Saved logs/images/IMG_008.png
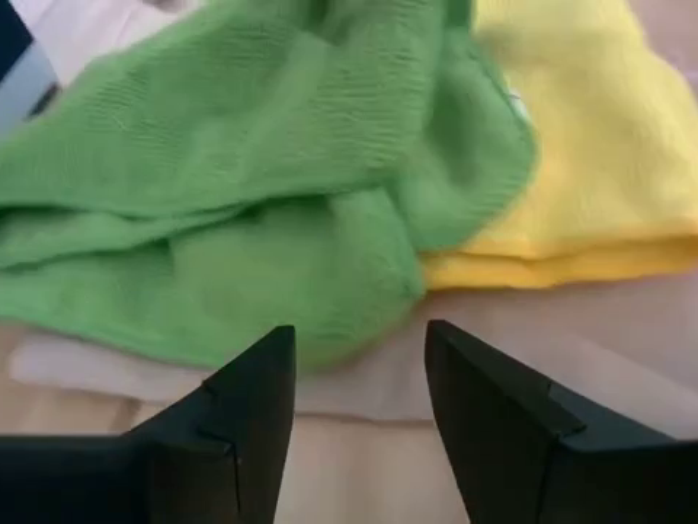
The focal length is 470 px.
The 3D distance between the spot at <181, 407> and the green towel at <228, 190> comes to 9.0 centimetres.
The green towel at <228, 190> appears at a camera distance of 14.2 centimetres.
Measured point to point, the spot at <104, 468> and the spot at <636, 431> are 6.3 centimetres apart.
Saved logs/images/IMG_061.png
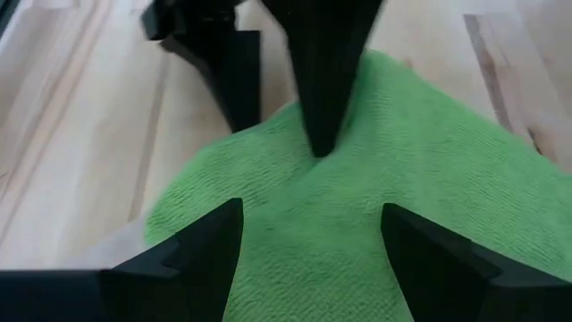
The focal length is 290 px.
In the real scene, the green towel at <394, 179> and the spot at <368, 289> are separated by 4.7 centimetres, point to point.
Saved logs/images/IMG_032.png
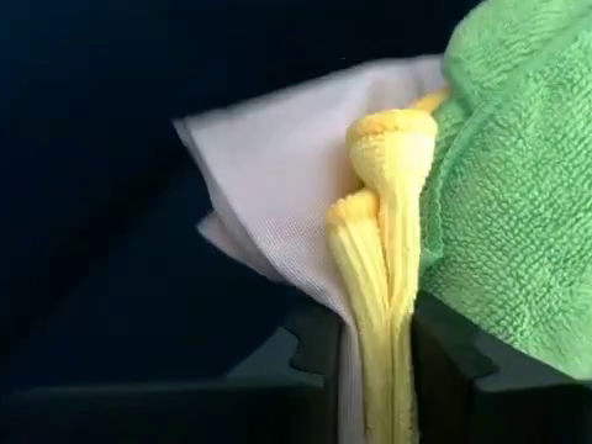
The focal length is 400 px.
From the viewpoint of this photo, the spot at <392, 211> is 8.5 centimetres away.
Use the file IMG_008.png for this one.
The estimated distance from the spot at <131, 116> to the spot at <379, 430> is 13.4 centimetres.
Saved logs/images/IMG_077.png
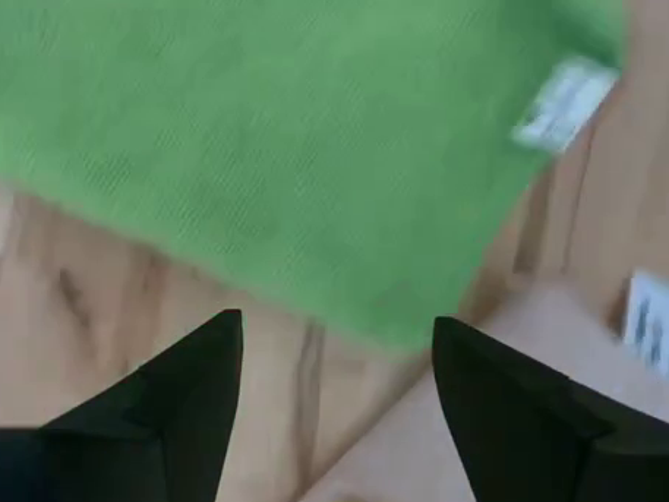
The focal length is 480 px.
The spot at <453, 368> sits 9.6 centimetres from the camera.
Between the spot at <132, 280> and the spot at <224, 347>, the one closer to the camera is the spot at <224, 347>.
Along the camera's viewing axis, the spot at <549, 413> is 6.8 centimetres out.
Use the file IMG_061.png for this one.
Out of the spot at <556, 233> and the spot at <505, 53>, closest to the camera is the spot at <556, 233>.
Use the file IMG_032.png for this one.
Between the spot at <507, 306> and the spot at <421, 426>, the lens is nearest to the spot at <421, 426>.
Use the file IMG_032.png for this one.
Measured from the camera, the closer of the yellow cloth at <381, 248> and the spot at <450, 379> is the spot at <450, 379>.
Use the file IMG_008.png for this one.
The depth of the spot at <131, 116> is 15.2 centimetres.
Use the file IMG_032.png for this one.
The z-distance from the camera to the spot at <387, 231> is 8.5 centimetres.
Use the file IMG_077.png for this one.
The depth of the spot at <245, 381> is 15.3 centimetres.
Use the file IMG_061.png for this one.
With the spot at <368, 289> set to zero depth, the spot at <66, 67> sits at 10.1 centimetres.
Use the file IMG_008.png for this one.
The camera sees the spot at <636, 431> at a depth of 6.3 centimetres.
